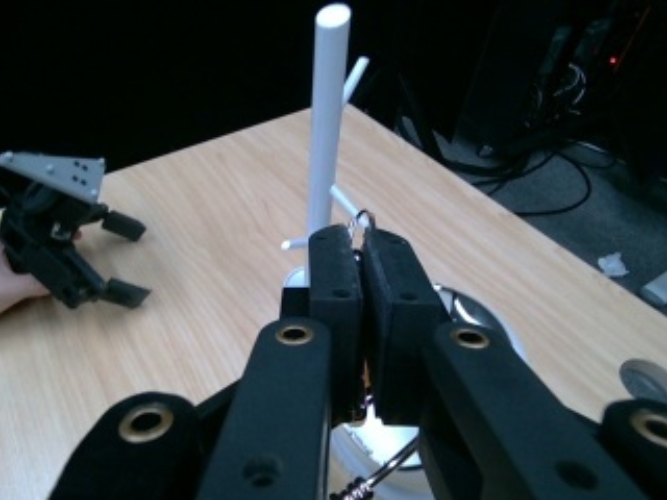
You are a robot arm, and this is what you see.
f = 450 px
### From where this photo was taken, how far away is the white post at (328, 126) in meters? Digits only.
0.30

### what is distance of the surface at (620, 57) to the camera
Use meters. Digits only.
1.68

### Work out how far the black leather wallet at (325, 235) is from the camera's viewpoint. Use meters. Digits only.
No black leather wallet visible.

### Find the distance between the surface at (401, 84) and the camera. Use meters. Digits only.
1.54

